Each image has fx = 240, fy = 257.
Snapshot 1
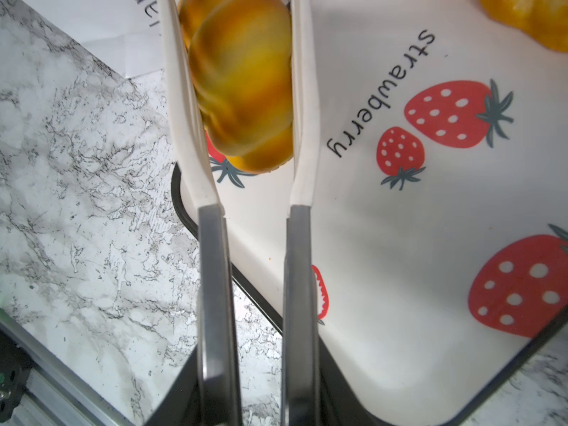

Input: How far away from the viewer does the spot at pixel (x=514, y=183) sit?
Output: Its depth is about 17.0 centimeters.
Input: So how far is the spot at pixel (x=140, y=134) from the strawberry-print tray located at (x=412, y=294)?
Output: Best guess: 28.1 centimeters.
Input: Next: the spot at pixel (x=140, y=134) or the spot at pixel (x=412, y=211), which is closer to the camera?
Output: The spot at pixel (x=412, y=211), I think.
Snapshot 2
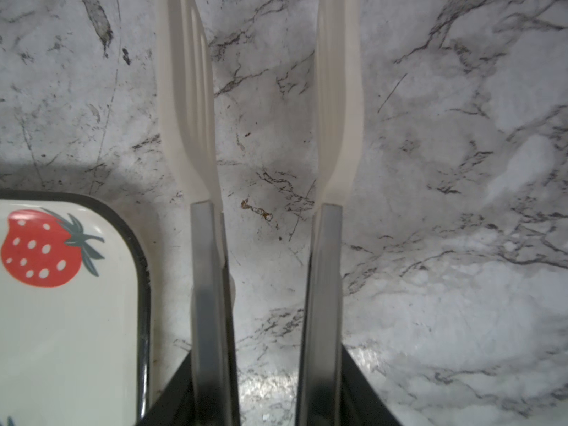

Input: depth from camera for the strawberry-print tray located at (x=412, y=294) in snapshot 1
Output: The strawberry-print tray located at (x=412, y=294) in snapshot 1 sits about 17.8 centimeters away.
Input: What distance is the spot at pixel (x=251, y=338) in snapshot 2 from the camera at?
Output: Approximately 13.6 centimeters.
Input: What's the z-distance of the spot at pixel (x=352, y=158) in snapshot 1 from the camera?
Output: 19.1 centimeters or so.
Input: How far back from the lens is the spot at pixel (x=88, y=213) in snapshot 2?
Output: 11.7 centimeters.
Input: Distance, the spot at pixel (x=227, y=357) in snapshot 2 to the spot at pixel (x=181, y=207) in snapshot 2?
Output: roughly 8.9 centimeters
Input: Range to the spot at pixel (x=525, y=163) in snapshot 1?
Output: About 17.0 centimeters from the camera.
